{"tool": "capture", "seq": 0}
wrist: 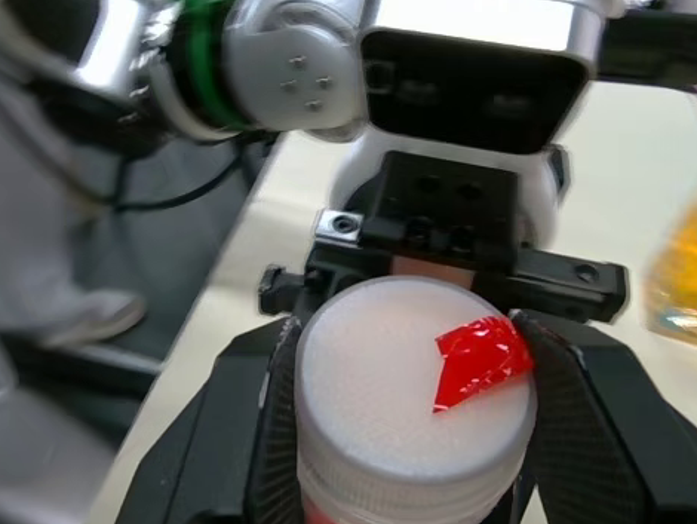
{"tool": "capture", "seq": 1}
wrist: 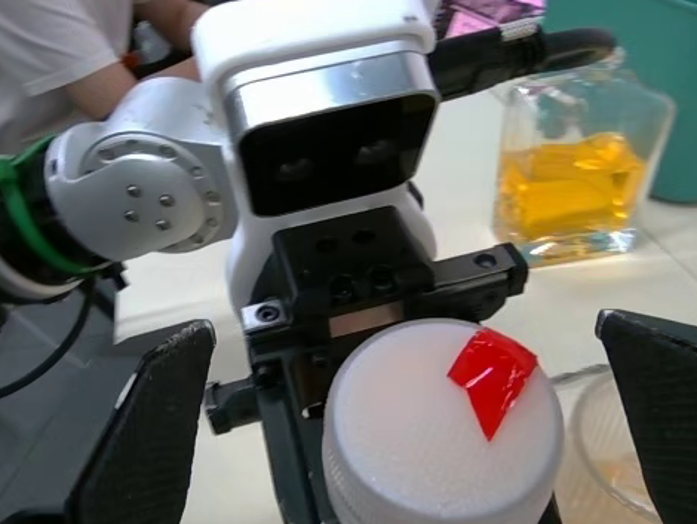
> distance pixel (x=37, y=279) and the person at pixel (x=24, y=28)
707 millimeters
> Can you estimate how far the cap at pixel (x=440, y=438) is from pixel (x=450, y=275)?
I'd say 66 millimeters.
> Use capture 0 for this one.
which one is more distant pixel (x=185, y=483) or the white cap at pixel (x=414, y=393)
I'd go with the white cap at pixel (x=414, y=393).
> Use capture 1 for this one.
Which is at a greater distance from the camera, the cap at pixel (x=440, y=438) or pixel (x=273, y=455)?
Pixel (x=273, y=455) is more distant.
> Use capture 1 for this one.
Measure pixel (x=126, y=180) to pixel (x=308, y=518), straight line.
Estimated: 151 millimeters.
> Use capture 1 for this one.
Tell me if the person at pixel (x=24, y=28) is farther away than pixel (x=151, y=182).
Yes
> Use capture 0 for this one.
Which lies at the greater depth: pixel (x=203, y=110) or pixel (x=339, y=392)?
Pixel (x=203, y=110), it's more distant.
